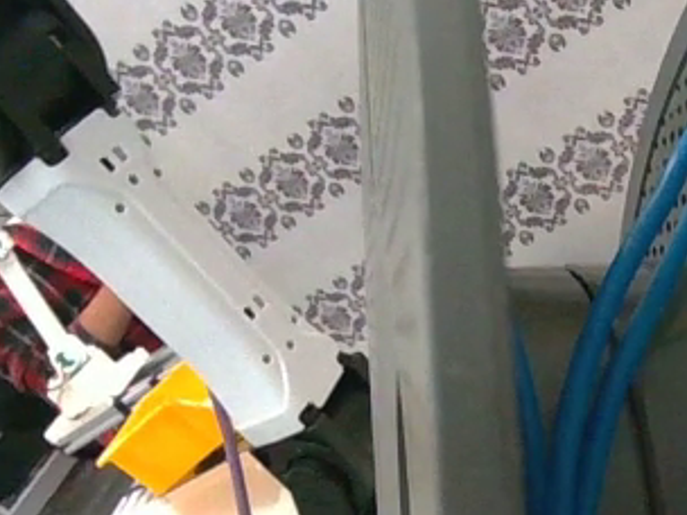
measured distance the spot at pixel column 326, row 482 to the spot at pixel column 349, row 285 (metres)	0.385
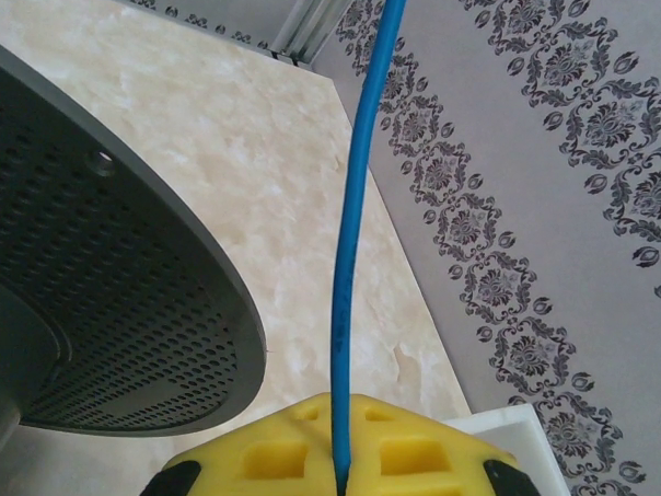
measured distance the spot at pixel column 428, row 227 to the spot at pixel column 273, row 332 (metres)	0.194
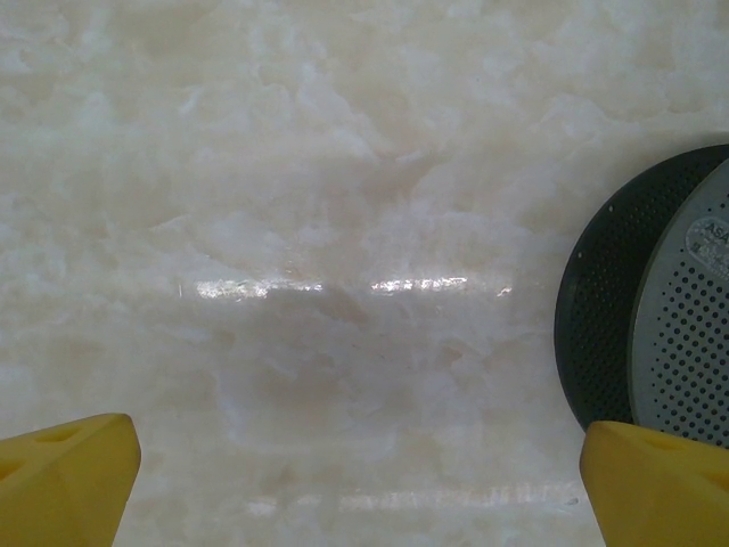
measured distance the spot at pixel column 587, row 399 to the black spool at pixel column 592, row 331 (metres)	0.038
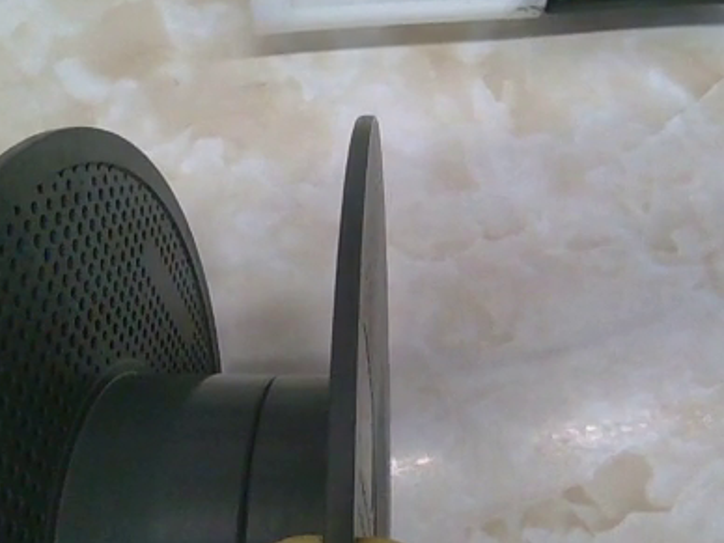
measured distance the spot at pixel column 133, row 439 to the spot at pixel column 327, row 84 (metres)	0.211
